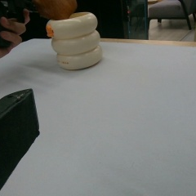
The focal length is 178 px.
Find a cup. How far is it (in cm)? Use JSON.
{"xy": [76, 40], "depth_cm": 34.0}
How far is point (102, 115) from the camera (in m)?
0.23
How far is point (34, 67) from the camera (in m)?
0.43
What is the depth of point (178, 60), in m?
0.35
